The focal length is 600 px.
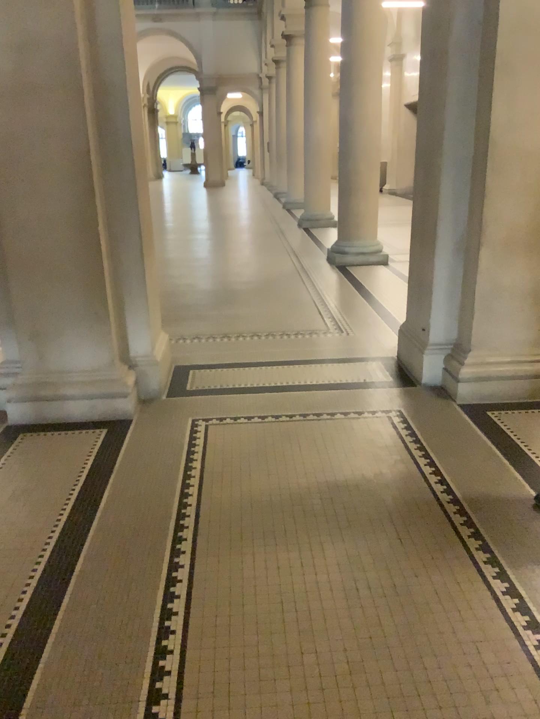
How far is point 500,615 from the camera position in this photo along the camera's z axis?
6.31 feet

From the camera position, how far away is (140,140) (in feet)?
12.1

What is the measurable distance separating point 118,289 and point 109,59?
1.25m

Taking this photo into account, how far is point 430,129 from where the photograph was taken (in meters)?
3.67

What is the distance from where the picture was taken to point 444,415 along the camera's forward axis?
133 inches

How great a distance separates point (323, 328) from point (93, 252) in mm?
2218

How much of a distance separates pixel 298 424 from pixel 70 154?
1.89 meters

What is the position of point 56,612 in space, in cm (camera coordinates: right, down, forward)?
(-71, 87, 200)

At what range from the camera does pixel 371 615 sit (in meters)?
1.95

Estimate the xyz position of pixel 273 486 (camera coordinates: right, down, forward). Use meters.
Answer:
(0.02, 0.61, 2.73)

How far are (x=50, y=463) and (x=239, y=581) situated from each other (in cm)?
132

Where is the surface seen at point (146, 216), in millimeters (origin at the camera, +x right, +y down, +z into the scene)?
(-778, -860, 3805)

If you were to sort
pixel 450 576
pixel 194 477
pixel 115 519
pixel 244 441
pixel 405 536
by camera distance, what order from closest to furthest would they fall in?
1. pixel 450 576
2. pixel 405 536
3. pixel 115 519
4. pixel 194 477
5. pixel 244 441

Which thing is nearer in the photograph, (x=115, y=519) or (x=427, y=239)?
(x=115, y=519)

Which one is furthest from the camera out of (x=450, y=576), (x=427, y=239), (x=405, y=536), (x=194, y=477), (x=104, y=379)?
(x=427, y=239)

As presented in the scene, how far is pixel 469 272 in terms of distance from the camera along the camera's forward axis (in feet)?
11.6

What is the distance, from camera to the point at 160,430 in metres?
3.33

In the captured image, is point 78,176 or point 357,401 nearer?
point 78,176

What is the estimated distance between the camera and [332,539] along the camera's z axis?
7.68 ft

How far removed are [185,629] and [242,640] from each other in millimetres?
191

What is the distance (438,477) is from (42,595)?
1.71m

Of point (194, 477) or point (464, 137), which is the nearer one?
point (194, 477)

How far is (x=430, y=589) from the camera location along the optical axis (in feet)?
6.74
